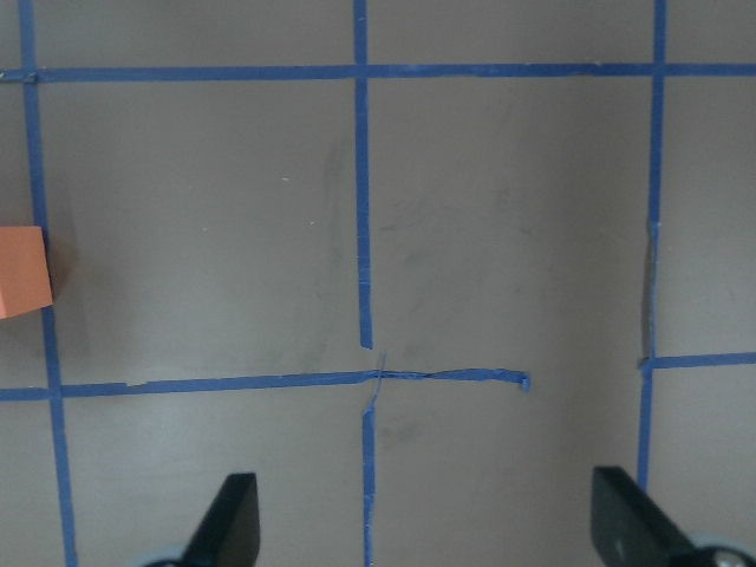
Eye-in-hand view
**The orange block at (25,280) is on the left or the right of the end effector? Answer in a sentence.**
The lateral correction needed for the orange block at (25,280) is to the left.

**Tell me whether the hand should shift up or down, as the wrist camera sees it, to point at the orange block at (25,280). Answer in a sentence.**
In this camera frame, the fingers aim at the orange block at (25,280) once they move up.

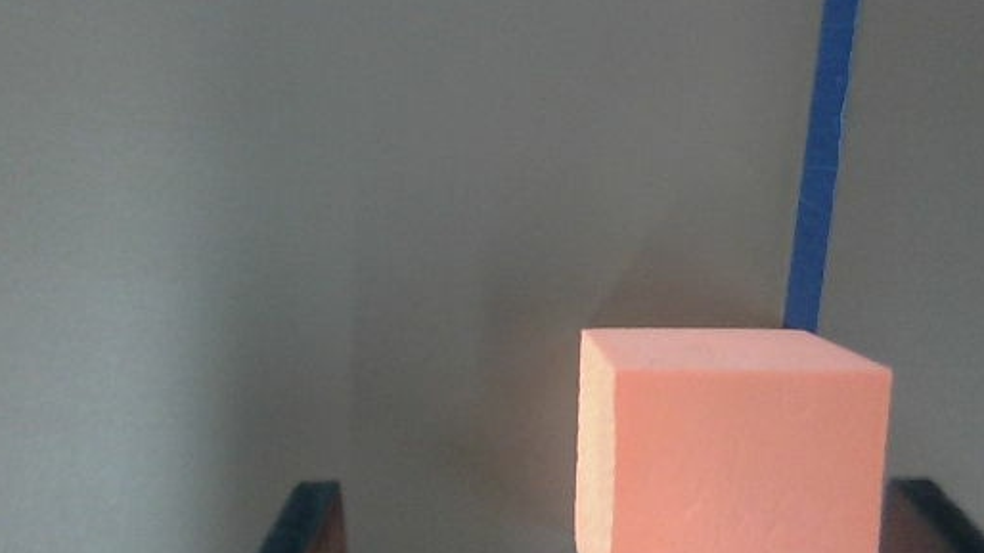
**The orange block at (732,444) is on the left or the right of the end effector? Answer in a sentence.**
The lateral correction needed for the orange block at (732,444) is to the right.

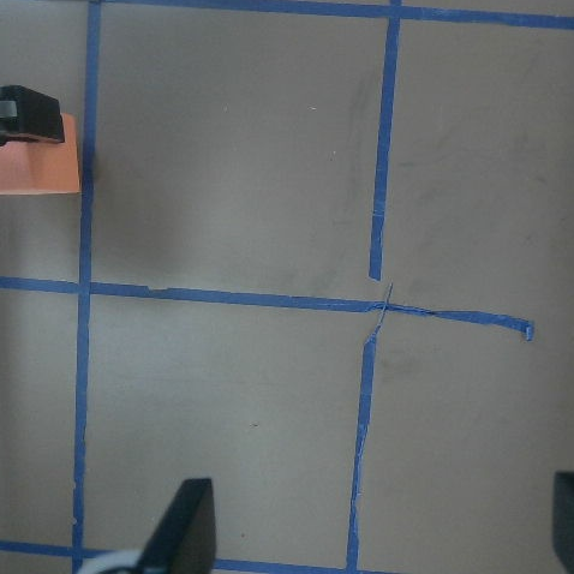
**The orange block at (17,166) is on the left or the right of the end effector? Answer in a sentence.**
The lateral correction needed for the orange block at (17,166) is to the left.

